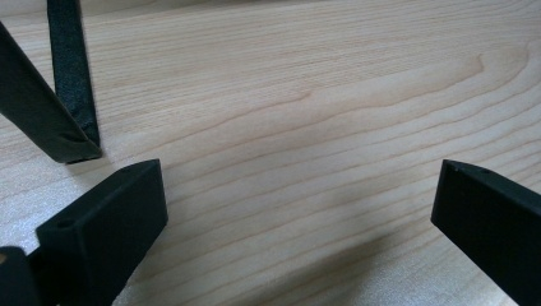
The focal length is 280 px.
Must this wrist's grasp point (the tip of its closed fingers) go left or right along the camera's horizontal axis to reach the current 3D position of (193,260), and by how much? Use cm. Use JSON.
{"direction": "left", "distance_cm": 4.0}

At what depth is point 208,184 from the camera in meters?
0.122

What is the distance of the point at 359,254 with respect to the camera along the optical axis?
121 mm

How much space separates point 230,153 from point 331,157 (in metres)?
0.051

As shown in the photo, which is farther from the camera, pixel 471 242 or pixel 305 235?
pixel 305 235

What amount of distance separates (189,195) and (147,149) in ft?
0.097

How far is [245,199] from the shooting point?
122 millimetres

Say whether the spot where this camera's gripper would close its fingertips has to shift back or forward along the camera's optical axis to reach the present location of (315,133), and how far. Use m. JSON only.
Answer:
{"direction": "forward", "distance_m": 0.033}

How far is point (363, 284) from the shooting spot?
0.116 meters

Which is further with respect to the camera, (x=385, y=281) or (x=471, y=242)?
(x=385, y=281)

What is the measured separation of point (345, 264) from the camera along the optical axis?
0.388ft

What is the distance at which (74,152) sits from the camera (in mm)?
110

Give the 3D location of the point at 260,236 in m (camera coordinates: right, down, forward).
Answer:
(-0.004, 0.035, 0.116)

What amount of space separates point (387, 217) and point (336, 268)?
37mm

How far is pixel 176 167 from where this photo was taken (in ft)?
0.404

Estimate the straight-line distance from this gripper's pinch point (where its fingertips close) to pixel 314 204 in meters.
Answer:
0.024

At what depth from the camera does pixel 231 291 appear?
10.4 centimetres

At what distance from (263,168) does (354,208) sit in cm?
4.7

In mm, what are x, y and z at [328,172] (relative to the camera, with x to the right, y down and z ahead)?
(28, 10, 137)

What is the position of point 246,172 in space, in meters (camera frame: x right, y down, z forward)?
(-0.011, 0.009, 0.128)

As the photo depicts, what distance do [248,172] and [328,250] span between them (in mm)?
49

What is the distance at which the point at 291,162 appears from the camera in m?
0.135

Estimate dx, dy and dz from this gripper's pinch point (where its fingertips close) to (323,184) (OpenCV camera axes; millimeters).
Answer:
(16, 7, 20)

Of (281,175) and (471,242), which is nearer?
(471,242)

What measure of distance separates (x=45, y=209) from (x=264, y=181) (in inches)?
3.46
